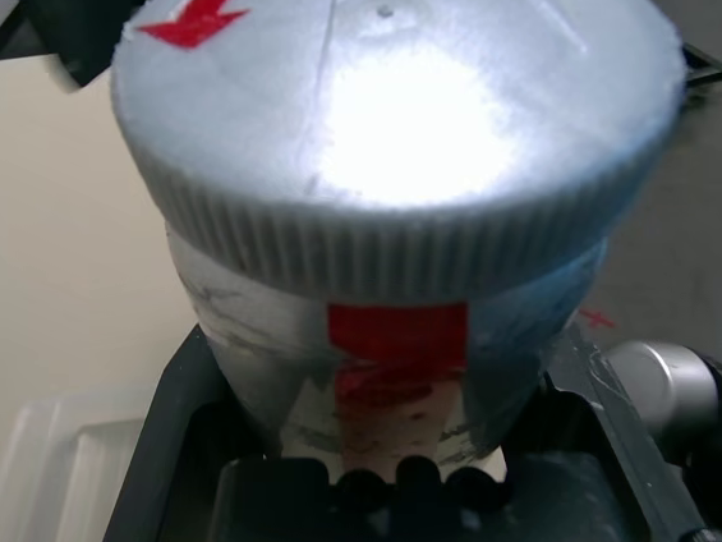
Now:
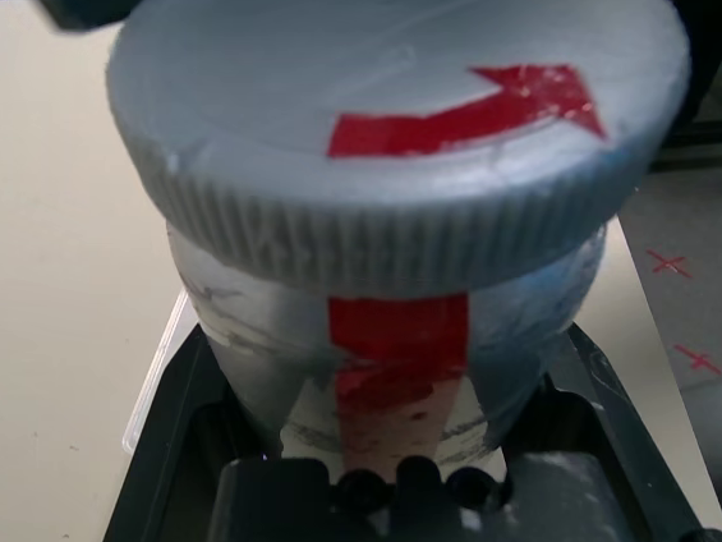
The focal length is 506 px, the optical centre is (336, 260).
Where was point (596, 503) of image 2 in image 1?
on the gripper
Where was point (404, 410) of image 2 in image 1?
on the gripper
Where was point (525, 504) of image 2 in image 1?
on the gripper
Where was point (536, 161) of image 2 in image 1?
moved
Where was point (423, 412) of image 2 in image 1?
on the gripper
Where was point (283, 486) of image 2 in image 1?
on the gripper
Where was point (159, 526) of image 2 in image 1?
on the gripper
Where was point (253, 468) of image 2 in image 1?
on the gripper
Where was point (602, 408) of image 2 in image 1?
on the gripper
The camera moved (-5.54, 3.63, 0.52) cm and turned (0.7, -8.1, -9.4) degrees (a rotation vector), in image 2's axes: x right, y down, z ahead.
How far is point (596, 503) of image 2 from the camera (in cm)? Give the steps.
Match in image 1: it moves with the camera, so can't triangulate
Estimated depth ≈ 6.0 cm
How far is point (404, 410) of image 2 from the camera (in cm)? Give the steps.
Match in image 1: it moves with the camera, so can't triangulate
Estimated depth ≈ 6.8 cm
